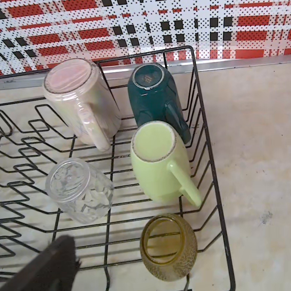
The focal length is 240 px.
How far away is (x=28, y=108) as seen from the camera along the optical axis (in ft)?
1.856

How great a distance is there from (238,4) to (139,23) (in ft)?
0.717

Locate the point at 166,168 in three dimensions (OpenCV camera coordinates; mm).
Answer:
(28, 25, 292)

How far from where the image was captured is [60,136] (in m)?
0.507

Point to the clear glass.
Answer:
[80,190]

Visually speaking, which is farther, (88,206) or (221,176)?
(221,176)

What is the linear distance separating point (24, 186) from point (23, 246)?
97mm

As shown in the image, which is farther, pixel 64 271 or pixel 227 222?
pixel 227 222

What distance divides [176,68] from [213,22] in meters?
0.127

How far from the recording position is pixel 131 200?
40.8 cm

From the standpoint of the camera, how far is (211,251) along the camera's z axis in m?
0.343

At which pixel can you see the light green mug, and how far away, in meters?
(159,168), 0.291 meters

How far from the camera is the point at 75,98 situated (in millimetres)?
356

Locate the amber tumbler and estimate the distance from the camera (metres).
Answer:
[167,248], 0.284 metres

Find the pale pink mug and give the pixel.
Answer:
[82, 103]

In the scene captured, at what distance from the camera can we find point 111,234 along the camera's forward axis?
1.287ft

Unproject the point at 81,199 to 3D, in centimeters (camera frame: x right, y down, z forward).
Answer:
(-7.8, 6.3, 33.2)

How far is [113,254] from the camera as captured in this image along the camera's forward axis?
379 mm

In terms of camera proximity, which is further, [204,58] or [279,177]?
[204,58]

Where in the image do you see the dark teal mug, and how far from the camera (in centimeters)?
(153, 100), 33.8 centimeters

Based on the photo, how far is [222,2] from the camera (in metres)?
0.438

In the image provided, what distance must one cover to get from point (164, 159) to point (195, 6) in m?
0.344
